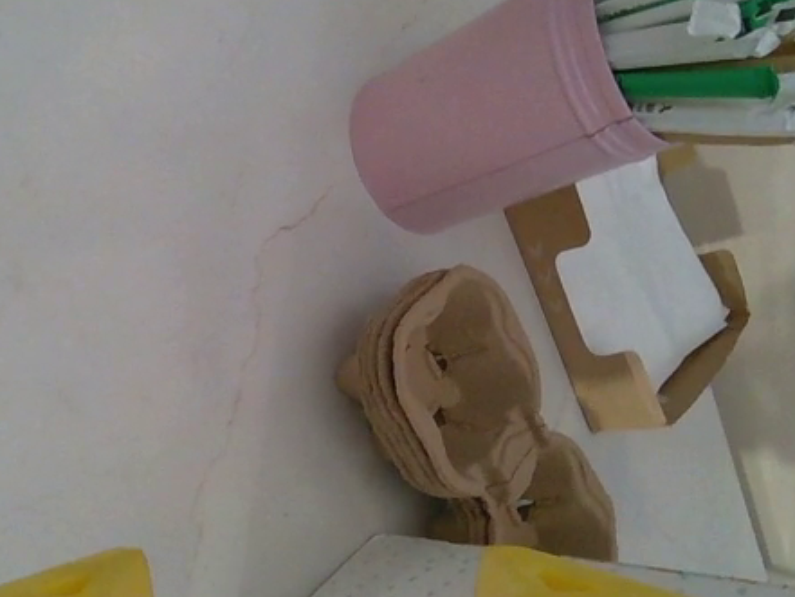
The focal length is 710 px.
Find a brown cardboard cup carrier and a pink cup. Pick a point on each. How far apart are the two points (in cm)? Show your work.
Brown cardboard cup carrier: pixel (442, 377), depth: about 40.2 cm
Pink cup: pixel (503, 112), depth: about 34.4 cm
Gap in the image plane: about 13.5 cm
Depth gap = 40.2 - 34.4 = 5.8 cm
Total distance = sqrt(gap in the image plane^2 + depth gap^2) = sqrt(13.5^2 + 5.8^2) = 14.7 cm
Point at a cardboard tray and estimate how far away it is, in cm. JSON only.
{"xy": [619, 399], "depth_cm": 50.1}
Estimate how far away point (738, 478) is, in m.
0.71
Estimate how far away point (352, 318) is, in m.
0.40
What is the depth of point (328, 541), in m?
0.36
